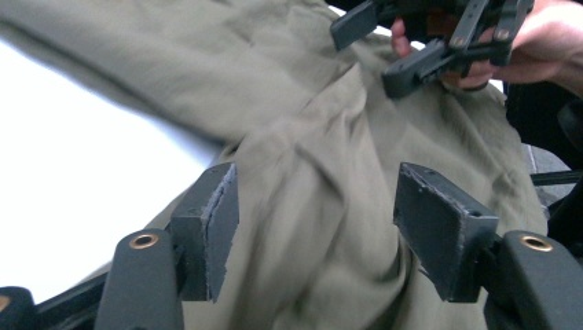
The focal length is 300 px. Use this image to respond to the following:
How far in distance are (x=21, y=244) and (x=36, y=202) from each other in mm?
22

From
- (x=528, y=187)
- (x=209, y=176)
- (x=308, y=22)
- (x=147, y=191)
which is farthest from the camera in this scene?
(x=308, y=22)

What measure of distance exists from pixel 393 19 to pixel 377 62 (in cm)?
7.2

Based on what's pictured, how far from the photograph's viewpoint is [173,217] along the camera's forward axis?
69mm

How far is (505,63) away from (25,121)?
296mm

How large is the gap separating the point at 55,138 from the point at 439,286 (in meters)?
0.210

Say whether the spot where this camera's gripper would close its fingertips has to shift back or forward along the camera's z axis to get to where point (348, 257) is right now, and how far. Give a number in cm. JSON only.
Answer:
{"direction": "forward", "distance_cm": 4.7}

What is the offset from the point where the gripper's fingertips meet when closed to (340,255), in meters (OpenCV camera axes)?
(0.016, 0.042, 0.047)

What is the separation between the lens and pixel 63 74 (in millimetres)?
209

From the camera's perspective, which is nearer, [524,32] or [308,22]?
[524,32]

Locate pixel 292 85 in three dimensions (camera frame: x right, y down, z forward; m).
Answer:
(0.002, -0.066, 0.252)

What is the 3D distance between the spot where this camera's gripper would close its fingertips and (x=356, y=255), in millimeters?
69

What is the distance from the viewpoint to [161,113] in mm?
203

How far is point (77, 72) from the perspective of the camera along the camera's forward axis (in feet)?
0.688

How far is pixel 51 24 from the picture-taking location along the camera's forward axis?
21.1 cm

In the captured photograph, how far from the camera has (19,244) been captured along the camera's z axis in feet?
0.449

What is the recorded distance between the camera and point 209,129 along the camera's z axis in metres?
0.197

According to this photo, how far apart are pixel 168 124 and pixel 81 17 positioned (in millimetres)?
106

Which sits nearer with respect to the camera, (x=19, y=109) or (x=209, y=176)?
(x=209, y=176)

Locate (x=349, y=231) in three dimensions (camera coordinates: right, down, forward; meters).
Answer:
(0.033, 0.037, 0.165)

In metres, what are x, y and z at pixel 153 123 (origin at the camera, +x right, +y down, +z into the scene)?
(-0.093, -0.028, 0.201)

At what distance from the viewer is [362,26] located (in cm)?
24.4

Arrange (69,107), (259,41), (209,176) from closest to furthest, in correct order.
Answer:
(209,176) → (69,107) → (259,41)

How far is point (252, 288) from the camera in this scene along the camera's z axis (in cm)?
14.2

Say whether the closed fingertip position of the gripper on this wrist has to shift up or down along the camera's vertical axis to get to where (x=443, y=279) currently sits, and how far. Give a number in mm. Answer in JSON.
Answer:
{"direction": "down", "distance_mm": 24}

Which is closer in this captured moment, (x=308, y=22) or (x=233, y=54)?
(x=233, y=54)

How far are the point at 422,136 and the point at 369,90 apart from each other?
2.51 inches
